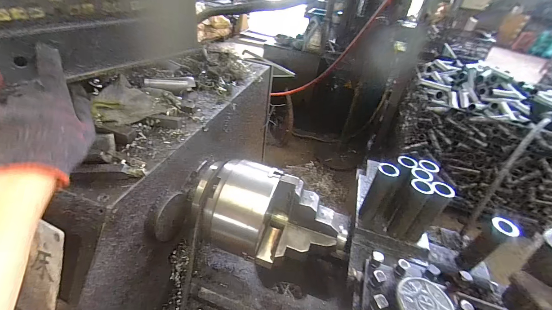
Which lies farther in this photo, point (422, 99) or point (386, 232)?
point (422, 99)

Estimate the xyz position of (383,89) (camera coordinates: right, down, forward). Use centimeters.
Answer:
(86.0, -52.5, 209.1)

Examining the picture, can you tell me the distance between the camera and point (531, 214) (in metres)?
1.731

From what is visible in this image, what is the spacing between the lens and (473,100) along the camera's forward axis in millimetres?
1631

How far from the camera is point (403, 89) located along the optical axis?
207.1cm

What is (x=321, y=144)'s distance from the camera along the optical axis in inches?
101.38

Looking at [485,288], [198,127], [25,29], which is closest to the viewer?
[25,29]

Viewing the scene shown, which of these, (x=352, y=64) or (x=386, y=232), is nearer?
(x=386, y=232)

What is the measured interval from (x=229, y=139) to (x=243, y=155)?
0.524 ft

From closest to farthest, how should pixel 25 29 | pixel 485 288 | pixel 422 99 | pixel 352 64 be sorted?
pixel 25 29, pixel 485 288, pixel 422 99, pixel 352 64

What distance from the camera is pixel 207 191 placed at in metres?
0.528

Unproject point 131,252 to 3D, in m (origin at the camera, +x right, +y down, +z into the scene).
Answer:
(-0.247, 0.167, 0.446)

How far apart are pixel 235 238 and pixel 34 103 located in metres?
0.369

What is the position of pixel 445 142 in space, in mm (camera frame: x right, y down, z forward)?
(1074, -78, 1654)

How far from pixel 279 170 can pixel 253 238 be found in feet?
0.486

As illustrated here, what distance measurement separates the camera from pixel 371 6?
2018 mm

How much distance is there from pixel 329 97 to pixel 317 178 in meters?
1.036

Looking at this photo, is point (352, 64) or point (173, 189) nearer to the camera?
point (173, 189)

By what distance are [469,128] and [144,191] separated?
1.789 metres

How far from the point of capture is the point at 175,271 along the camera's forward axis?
610 millimetres

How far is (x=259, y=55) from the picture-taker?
2.461 metres

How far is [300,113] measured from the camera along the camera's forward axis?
259.4 cm

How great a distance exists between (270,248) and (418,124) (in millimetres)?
1546
